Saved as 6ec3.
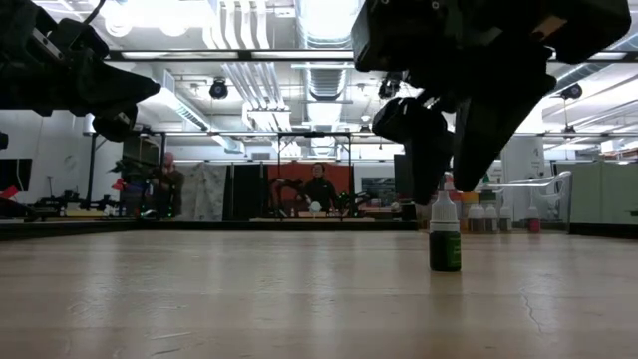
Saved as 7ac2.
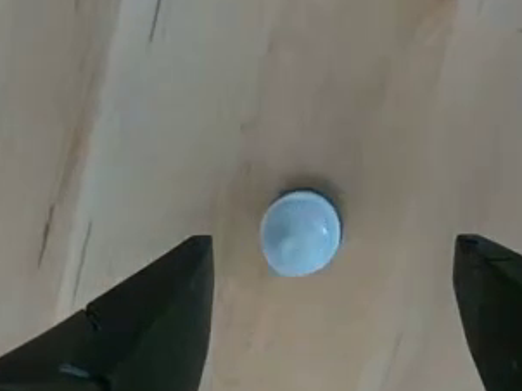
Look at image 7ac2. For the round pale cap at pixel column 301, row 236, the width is 1.8 cm.
